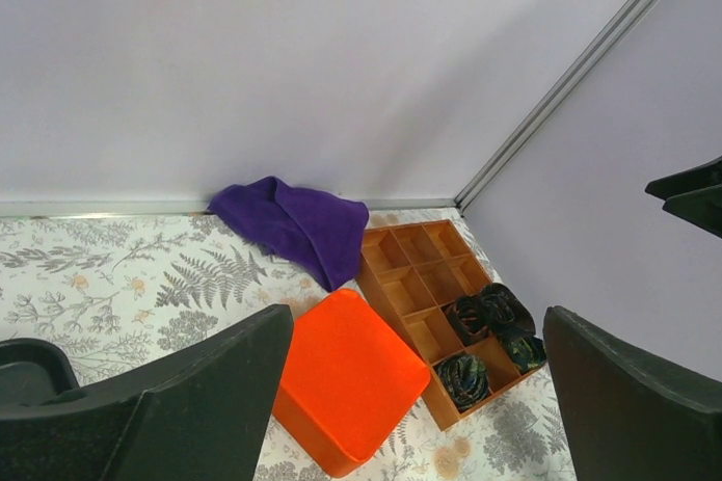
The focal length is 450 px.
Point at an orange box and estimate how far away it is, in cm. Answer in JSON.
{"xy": [355, 376], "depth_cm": 56.9}
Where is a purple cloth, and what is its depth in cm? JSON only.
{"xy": [306, 223], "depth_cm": 70.7}
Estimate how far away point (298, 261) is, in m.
0.696
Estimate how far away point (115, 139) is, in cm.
53.6
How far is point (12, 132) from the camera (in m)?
0.471
